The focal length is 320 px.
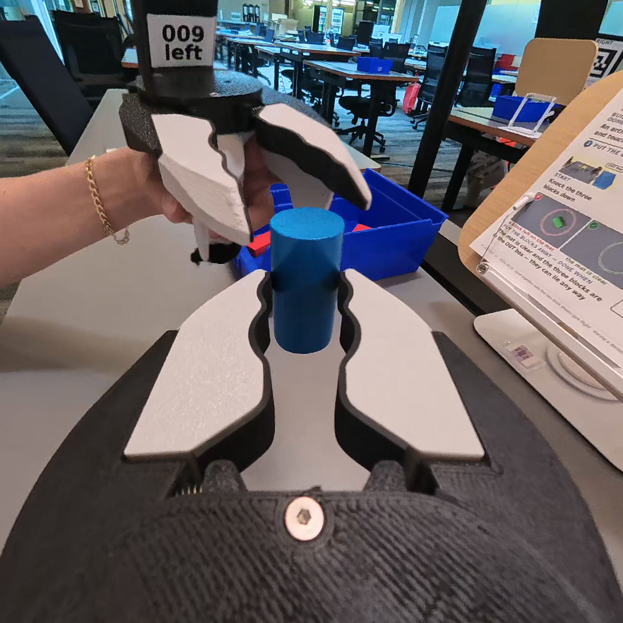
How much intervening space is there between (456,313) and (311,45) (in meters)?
4.814

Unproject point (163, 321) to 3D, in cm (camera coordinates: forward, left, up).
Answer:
(39.9, 18.4, -1.0)

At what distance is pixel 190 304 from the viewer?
42.5 centimetres

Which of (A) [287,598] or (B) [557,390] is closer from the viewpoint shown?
(A) [287,598]

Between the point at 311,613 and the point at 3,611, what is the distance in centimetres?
4.2

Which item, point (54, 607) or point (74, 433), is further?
point (74, 433)

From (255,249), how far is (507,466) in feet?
1.555

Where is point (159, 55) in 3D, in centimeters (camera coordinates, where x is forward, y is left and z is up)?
(17.8, 8.9, 15.1)

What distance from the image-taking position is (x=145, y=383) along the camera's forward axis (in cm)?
7.8

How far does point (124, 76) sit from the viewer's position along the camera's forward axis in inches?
99.27

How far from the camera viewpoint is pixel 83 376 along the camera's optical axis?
331 mm

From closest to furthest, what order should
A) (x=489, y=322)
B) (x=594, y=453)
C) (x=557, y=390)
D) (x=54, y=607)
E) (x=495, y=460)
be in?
(x=54, y=607) < (x=495, y=460) < (x=594, y=453) < (x=557, y=390) < (x=489, y=322)

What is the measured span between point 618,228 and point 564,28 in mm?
1742

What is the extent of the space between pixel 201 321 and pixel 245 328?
0.56 inches

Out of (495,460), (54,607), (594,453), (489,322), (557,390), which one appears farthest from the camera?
(489,322)

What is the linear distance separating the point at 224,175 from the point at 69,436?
0.102 m

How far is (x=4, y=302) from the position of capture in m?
1.382

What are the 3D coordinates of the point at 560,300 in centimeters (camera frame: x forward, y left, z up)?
(30.6, -23.0, 1.2)

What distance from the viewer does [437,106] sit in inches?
30.04

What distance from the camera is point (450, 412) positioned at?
0.073 m

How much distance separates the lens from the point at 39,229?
0.262 m

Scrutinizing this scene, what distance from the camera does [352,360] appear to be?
0.085 meters
